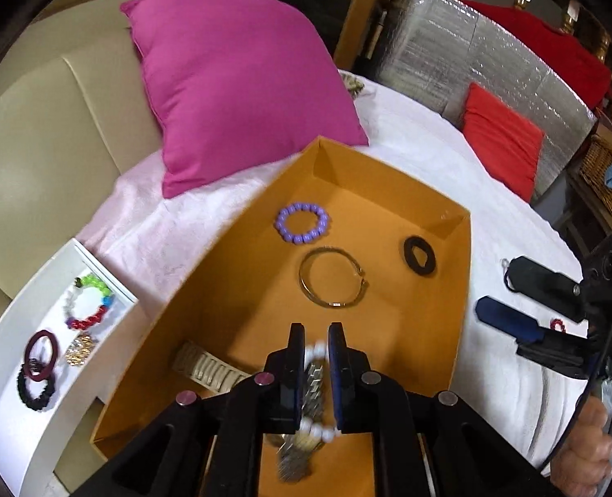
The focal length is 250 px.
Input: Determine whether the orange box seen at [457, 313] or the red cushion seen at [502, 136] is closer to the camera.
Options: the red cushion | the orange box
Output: the orange box
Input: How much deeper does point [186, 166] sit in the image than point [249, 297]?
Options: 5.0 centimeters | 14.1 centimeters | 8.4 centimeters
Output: 5.0 centimeters
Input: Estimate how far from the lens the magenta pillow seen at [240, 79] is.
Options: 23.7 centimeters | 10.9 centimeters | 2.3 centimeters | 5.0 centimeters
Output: 23.7 centimeters
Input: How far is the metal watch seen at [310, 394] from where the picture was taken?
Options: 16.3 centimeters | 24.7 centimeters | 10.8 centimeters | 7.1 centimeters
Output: 16.3 centimeters
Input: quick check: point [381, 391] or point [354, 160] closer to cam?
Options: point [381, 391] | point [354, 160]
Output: point [381, 391]
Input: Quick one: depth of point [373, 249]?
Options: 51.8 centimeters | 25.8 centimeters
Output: 25.8 centimeters
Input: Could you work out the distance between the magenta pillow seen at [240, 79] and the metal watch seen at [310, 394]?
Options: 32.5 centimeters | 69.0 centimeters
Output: 32.5 centimeters
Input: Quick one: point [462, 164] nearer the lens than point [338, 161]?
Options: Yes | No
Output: No
